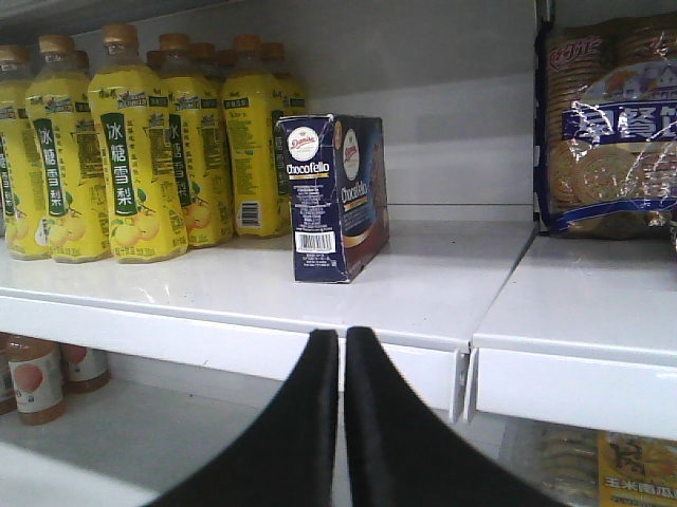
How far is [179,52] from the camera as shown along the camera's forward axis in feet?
1.72

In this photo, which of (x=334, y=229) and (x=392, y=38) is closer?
(x=334, y=229)

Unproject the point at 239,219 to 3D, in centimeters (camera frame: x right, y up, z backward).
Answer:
(-11.1, 2.0, -57.9)

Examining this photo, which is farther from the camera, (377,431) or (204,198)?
(204,198)

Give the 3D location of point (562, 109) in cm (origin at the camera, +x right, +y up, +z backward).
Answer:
(19.6, 11.3, -45.8)

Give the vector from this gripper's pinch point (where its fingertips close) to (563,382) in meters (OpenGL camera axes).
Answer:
(0.097, -0.033, -0.105)

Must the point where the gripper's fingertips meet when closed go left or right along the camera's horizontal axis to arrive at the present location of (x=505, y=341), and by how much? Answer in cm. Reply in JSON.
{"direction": "right", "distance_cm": 7.8}

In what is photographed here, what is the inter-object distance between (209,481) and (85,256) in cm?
50.8

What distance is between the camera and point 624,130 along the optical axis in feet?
1.40

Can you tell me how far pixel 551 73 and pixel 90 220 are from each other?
0.46 meters

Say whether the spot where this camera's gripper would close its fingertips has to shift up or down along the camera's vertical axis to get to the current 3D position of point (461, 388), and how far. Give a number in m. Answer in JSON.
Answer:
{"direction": "down", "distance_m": 0.044}

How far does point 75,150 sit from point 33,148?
6.5 cm

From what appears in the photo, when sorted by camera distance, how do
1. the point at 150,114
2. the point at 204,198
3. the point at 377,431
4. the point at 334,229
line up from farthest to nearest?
the point at 204,198 > the point at 150,114 > the point at 334,229 > the point at 377,431

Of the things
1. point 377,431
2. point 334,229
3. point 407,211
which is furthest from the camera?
point 407,211

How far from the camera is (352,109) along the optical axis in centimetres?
63.1

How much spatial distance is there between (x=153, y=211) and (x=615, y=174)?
15.89 inches

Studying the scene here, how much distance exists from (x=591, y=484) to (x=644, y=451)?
7.5cm

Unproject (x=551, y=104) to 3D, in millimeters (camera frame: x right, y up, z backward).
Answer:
(193, 121, -472)

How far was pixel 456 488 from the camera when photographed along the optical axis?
0.06m

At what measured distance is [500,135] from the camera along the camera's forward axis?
0.56m

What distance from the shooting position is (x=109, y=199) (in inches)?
19.20

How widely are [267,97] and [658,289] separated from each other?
15.89 inches

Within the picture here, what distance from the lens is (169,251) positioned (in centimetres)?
49.6

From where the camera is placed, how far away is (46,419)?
2.696 feet

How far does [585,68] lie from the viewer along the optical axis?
0.44m

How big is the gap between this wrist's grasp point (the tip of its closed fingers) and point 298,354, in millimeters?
185

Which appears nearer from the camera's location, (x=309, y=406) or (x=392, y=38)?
(x=309, y=406)
